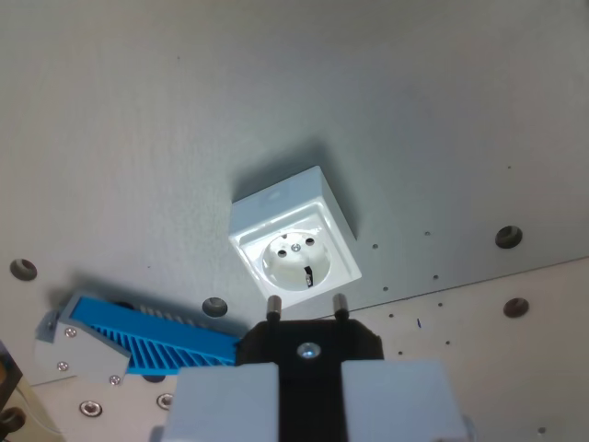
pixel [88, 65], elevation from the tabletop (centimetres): 0
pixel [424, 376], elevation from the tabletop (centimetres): 25
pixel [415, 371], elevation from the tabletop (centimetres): 25
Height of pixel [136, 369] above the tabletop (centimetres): 3
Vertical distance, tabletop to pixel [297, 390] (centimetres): 25
